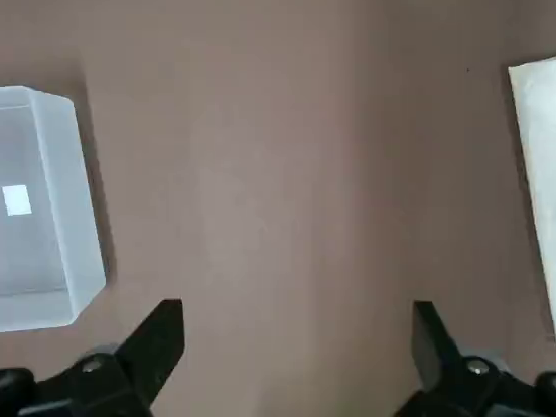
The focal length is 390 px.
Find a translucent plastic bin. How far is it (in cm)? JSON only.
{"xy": [49, 260], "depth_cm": 61.4}
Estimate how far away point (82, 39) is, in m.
0.57
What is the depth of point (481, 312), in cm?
65.3
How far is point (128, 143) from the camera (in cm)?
59.4
